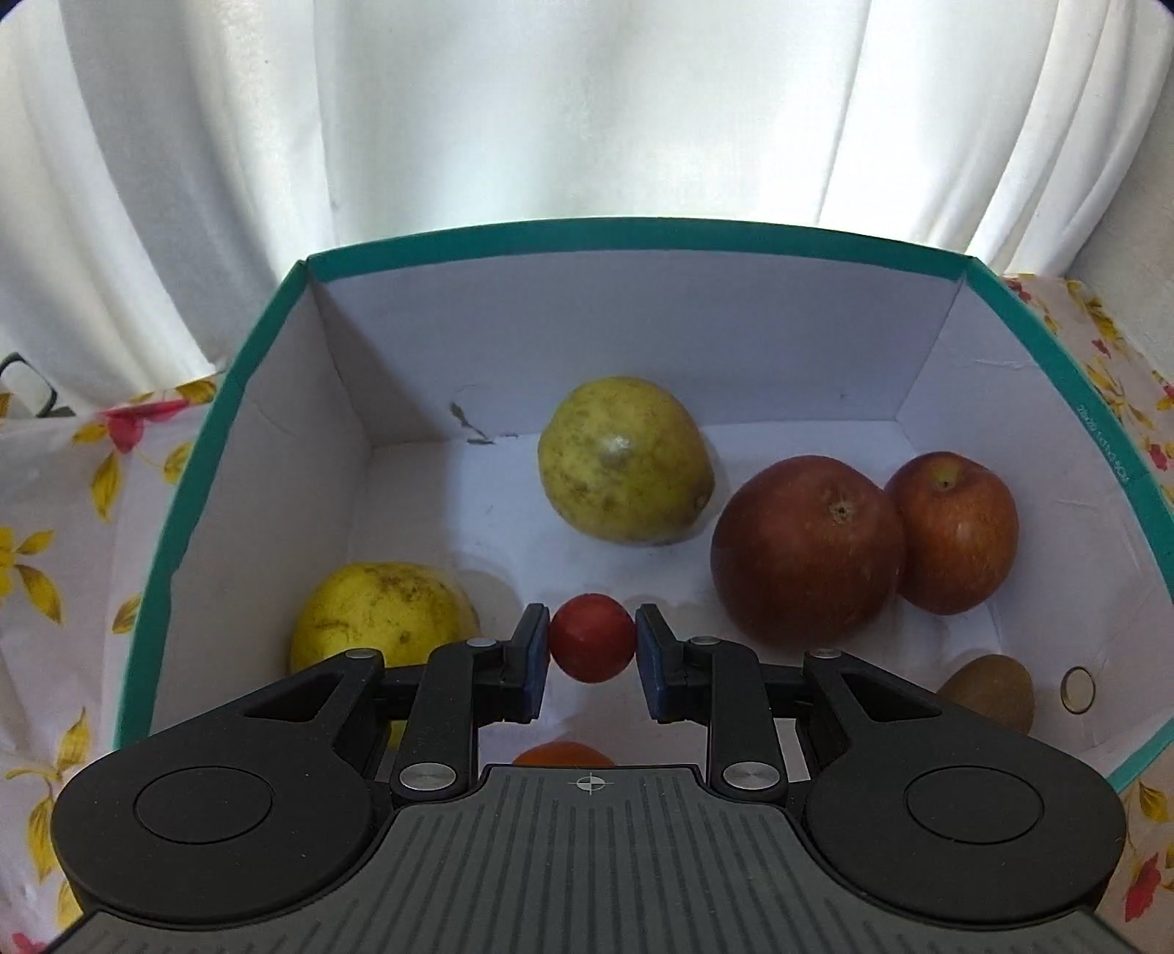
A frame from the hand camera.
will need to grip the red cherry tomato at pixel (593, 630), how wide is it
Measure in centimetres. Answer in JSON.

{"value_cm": 2.2}

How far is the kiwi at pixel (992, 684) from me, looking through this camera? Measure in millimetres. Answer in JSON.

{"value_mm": 146}

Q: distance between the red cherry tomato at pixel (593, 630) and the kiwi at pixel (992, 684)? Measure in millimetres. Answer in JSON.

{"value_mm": 148}

